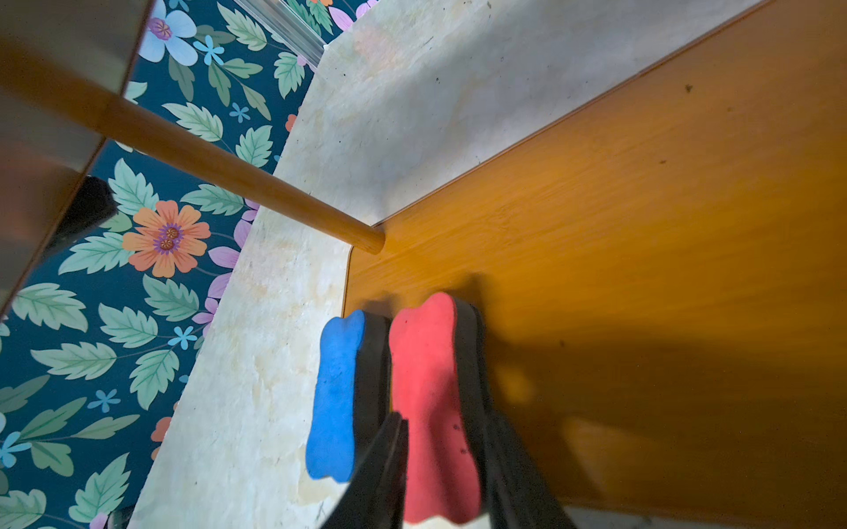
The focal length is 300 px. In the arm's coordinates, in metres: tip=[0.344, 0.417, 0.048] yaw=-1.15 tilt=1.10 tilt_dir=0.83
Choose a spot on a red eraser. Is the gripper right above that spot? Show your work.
Red eraser: pixel (431, 366)
Going straight down, the gripper lands at: (445, 426)
Gap right in the picture: about -0.007 m
Gap up in the picture: about 0.018 m
Picture right, in the arm's axes = (cos(yaw), sin(yaw)) = (cos(-1.15), sin(-1.15)) = (0.408, -0.913)
Picture up, in the arm's axes = (-sin(yaw), cos(yaw)) = (0.913, 0.408)
Move = gap right * picture right + gap up * picture up = -0.007 * (0.408, -0.913) + 0.018 * (0.913, 0.408) = (0.014, 0.014) m
New position = tip + move = (0.344, 0.417) + (0.014, 0.014) = (0.358, 0.431) m
Distance to move = sqrt(0.014^2 + 0.014^2) = 0.01980 m
Lined up (within 0.02 m)? 0.01980 < 0.02, so yes
